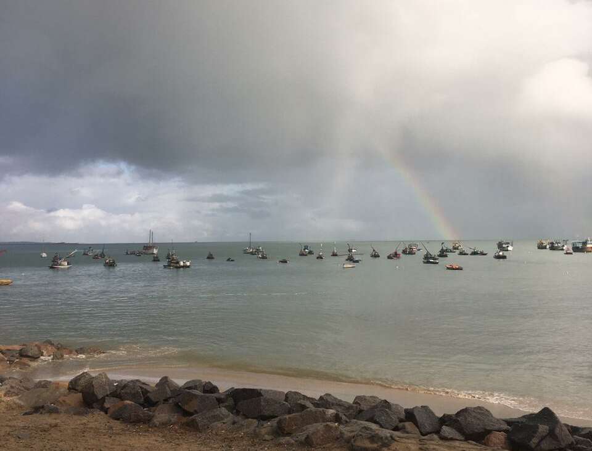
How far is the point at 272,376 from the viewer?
19859 millimetres

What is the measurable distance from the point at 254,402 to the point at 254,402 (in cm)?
2

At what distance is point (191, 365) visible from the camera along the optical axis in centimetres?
2191

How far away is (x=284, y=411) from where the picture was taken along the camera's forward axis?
11.9 m

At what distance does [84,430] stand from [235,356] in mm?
13546

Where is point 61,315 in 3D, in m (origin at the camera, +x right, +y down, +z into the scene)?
(-21.88, 8.42, 38.84)

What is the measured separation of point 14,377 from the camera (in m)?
17.2

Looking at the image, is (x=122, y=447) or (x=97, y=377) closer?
(x=122, y=447)

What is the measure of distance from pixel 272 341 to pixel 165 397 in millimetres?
14987

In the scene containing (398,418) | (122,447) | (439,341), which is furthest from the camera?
(439,341)

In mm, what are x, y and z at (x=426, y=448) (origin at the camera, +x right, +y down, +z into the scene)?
(2865, 4910, 9148)

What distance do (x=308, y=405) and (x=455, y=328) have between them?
916 inches

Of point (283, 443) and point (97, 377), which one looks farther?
point (97, 377)

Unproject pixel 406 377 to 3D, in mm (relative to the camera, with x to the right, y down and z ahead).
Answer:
(5124, 7036, 19281)

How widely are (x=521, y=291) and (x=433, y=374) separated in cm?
4731

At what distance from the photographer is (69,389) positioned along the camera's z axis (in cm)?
1418

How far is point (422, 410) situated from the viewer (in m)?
11.9

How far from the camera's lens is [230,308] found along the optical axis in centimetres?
4375

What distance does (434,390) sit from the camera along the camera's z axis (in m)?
17.2

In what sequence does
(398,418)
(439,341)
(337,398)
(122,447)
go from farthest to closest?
1. (439,341)
2. (337,398)
3. (398,418)
4. (122,447)

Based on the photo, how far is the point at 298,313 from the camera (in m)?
40.2

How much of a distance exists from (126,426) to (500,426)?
9.92 m

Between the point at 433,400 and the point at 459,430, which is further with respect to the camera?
the point at 433,400
